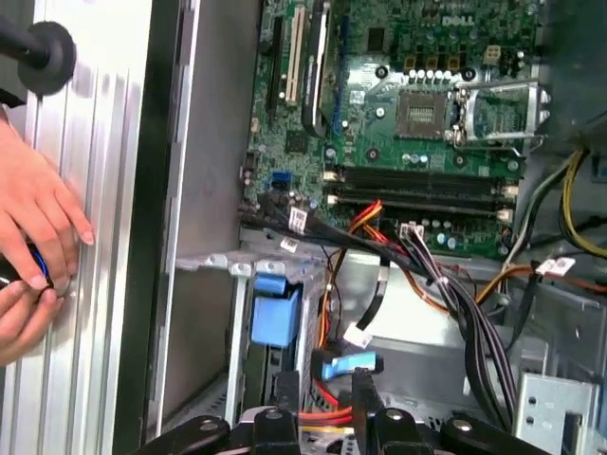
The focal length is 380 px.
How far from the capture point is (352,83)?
341 mm

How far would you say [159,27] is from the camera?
0.685 feet

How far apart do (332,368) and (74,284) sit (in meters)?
0.38

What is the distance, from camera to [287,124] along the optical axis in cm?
35.5

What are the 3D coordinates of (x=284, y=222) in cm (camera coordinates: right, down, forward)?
(-1.3, -0.7, 28.9)

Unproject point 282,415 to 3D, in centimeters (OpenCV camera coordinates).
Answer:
(-0.6, 5.5, 11.2)

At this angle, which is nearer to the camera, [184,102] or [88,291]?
[184,102]

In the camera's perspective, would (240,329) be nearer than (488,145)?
Yes

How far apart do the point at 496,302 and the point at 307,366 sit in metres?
0.16

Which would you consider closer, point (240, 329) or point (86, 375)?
point (240, 329)

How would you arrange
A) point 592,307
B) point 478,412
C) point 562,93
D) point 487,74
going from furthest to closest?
1. point 478,412
2. point 487,74
3. point 562,93
4. point 592,307

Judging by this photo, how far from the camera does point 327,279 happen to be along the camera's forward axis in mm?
298

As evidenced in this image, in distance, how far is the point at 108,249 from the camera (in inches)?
16.54

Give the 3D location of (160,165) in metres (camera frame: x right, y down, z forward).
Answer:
(-0.079, -0.037, 0.211)

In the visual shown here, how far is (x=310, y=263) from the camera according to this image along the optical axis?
0.937ft

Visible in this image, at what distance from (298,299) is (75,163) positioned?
346 millimetres

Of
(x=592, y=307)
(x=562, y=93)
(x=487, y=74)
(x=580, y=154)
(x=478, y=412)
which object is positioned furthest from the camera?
(x=478, y=412)

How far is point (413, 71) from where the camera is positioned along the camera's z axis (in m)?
0.32

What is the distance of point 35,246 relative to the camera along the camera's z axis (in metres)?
0.40

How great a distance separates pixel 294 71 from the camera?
339 mm

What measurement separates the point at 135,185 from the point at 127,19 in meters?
0.30

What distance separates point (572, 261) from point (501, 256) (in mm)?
86

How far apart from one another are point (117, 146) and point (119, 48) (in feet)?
0.35
